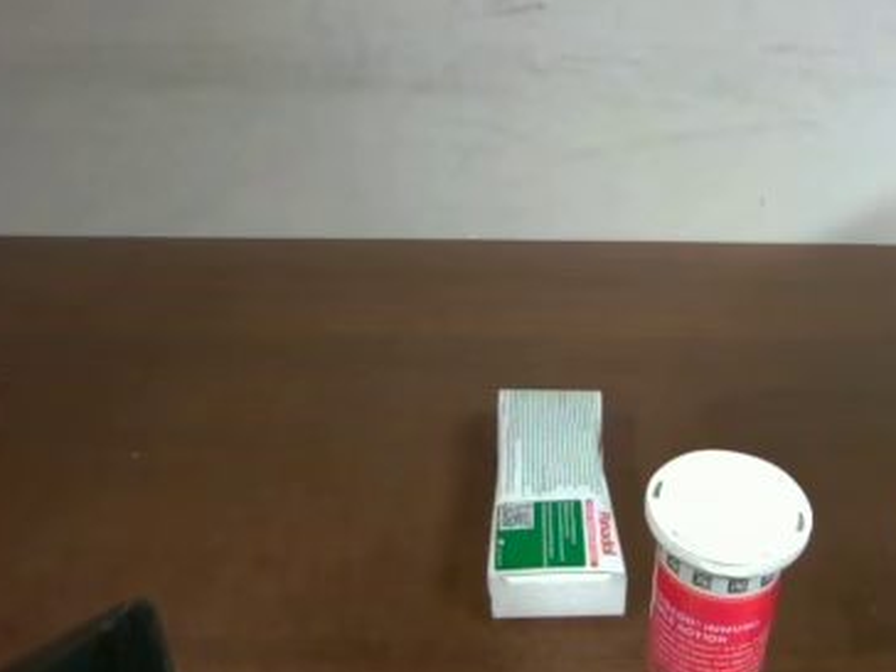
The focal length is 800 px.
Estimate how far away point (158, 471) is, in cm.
38.2
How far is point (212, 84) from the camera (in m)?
0.567
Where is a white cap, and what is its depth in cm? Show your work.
Pixel: (727, 505)
Edges: (648, 514), (811, 514)
Span in pixels = 811 - 648 = 163 px
Real span ≈ 3.3 cm
Distance from the camera = focal length · real span / span in pixels = 800 · 3.3 / 163 = 16.2 cm
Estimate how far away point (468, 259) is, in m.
0.591
